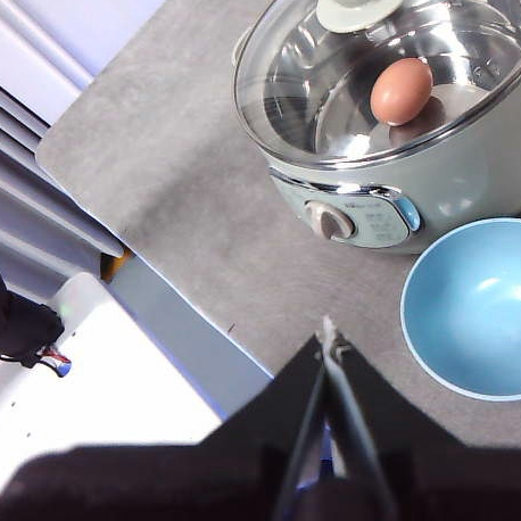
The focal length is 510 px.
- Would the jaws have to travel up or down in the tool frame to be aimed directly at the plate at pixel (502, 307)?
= down
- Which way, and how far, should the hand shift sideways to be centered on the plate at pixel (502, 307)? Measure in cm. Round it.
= 12 right
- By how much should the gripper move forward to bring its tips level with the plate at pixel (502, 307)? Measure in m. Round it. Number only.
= 0.21
